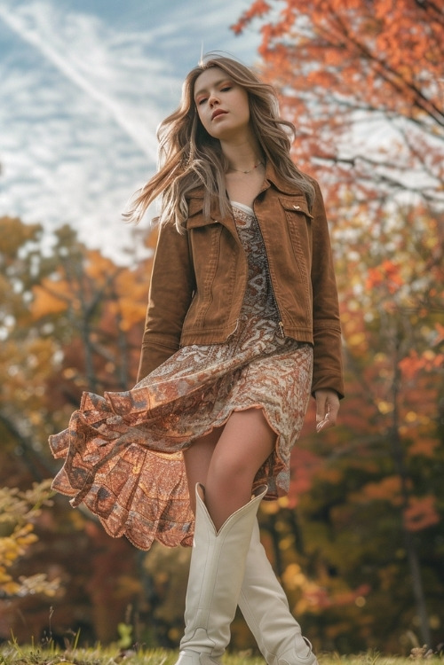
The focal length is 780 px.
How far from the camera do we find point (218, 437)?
2746mm

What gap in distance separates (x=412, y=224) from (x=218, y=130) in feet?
30.9

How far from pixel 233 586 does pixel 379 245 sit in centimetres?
1005

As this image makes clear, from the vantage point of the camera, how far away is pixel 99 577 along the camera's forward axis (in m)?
17.1

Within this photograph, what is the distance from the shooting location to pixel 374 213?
8.74 meters

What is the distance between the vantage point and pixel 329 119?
8312 millimetres

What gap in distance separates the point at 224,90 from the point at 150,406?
129cm

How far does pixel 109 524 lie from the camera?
2.86 m

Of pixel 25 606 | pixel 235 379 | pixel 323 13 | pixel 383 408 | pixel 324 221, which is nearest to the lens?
pixel 235 379

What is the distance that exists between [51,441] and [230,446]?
0.66m

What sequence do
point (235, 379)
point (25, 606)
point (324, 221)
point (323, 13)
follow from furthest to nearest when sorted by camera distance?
point (25, 606), point (323, 13), point (324, 221), point (235, 379)

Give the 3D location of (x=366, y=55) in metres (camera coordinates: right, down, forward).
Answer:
(1.35, -2.60, 7.33)

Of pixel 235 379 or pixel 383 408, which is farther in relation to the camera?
pixel 383 408

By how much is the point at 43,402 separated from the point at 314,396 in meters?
15.9

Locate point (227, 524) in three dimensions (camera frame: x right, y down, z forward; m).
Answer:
(0.02, 0.61, 2.47)

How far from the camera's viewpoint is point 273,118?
10.4 ft

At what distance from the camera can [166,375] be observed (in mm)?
2791

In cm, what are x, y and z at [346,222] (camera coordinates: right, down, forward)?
(159, -140, 998)

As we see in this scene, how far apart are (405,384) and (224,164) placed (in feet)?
33.9

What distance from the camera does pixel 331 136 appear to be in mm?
8227

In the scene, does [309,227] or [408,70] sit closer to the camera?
[309,227]

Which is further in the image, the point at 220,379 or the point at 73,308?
the point at 73,308

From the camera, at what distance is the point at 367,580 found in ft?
52.4
